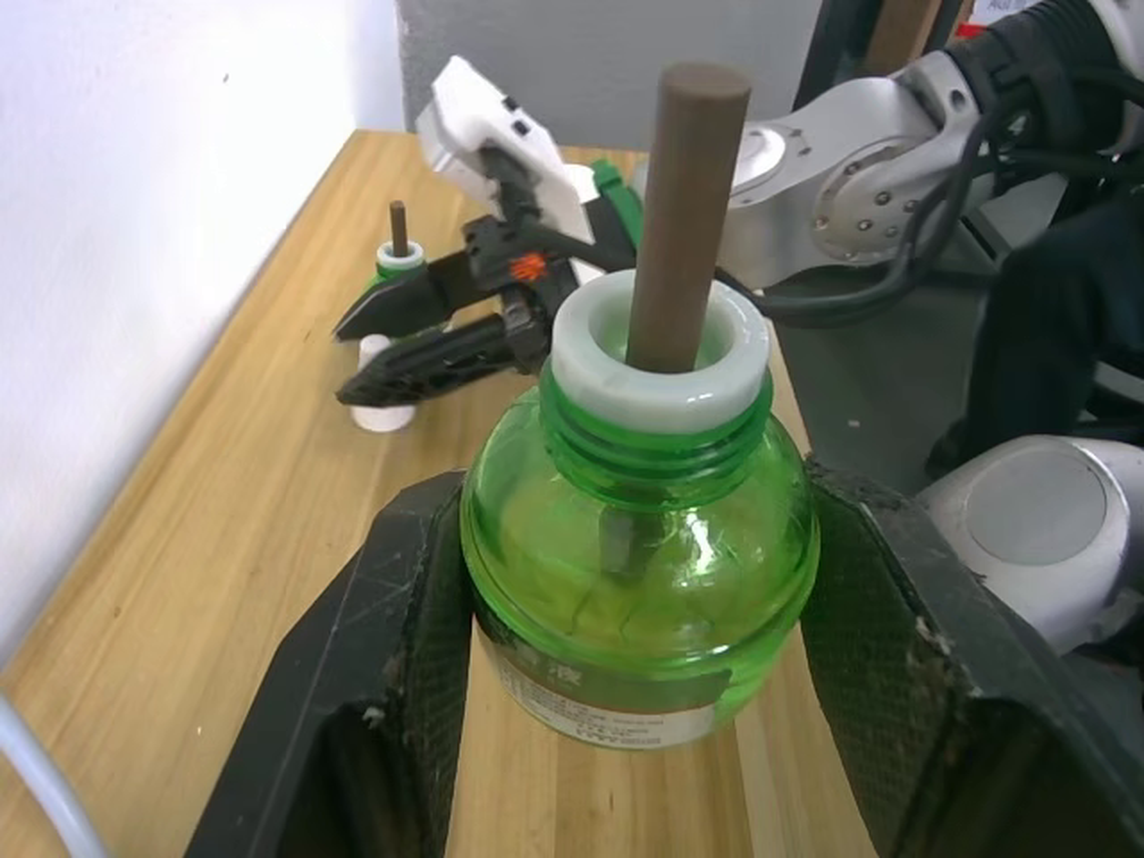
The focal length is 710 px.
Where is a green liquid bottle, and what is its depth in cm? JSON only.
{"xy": [640, 526], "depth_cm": 7.1}
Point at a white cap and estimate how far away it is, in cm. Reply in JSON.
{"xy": [395, 419], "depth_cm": 31.0}
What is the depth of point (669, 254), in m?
0.061
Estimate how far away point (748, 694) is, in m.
0.082
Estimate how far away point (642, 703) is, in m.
0.077
